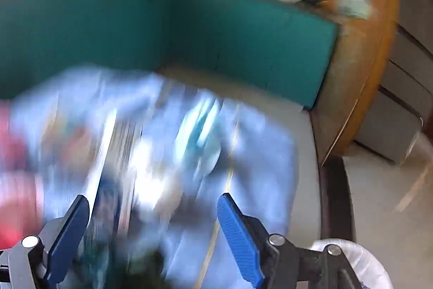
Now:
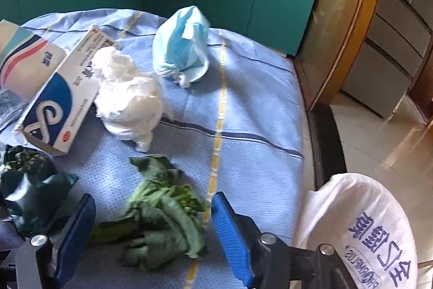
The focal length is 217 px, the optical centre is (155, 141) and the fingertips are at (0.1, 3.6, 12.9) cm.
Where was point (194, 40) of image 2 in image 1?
[209, 138]
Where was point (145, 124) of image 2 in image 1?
[166, 216]
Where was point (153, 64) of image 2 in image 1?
[176, 157]
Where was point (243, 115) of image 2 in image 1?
[242, 198]
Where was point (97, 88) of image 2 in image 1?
[134, 181]
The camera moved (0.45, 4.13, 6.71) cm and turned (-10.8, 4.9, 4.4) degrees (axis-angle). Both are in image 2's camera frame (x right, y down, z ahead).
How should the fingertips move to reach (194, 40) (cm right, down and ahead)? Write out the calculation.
In image 1: (209, 138)
Lens distortion: too large to triangulate
Depth by eye ≈ 18.7 cm
Right of the camera ≈ 3.7 cm
Down from the camera ≈ -9.6 cm
From the fingertips = (right, down, depth) - fingertips = (3.7, -9.6, 18.7) - (0.1, 3.6, 12.9) = (3.6, -13.2, 5.8) cm
Is that point where the fingertips would close? no
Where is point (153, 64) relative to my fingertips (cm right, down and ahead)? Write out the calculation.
In image 1: (176, 157)
Lens distortion: too large to triangulate
Depth by eye ≈ 22.7 cm
Right of the camera ≈ -0.2 cm
Down from the camera ≈ -8.4 cm
From the fingertips = (right, down, depth) - fingertips = (-0.2, -8.4, 22.7) - (0.1, 3.6, 12.9) = (-0.3, -12.0, 9.8) cm
Is that point where the fingertips would close? no
